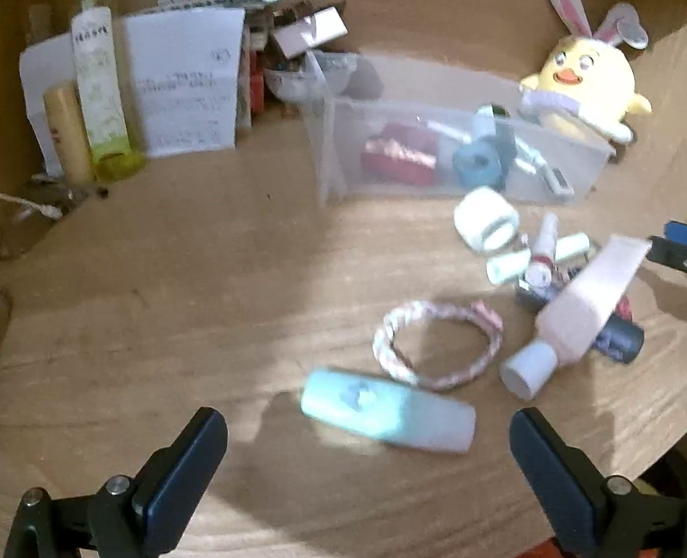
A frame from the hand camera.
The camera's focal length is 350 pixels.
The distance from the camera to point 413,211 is 0.247 meters.
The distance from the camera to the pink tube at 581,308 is 0.157 meters.
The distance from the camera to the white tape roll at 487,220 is 0.199 meters.
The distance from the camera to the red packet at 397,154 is 0.223 meters.
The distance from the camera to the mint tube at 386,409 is 0.130 meters.
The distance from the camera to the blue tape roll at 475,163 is 0.238 meters.
